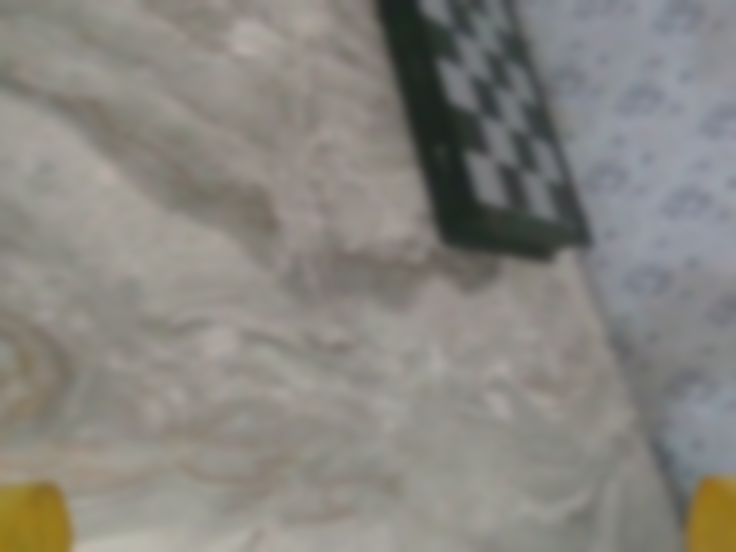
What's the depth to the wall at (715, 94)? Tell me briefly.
The depth of the wall at (715, 94) is 26.6 inches.
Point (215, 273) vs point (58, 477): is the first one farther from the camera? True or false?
true
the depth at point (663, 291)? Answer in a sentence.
Seen from the camera, point (663, 291) lies at a depth of 28.4 inches.
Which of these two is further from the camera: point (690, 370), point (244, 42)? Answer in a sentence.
Of point (690, 370) and point (244, 42), the more distant from the viewpoint is point (690, 370).
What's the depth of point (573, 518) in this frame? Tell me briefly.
The depth of point (573, 518) is 20.2 inches.
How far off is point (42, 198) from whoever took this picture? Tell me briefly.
The image puts point (42, 198) at a depth of 11.5 inches.
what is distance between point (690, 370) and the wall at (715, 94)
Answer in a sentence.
The distance of point (690, 370) from the wall at (715, 94) is about 10.8 inches.
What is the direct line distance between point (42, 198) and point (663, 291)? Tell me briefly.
From point (42, 198) to point (663, 291) it is 24.3 inches.
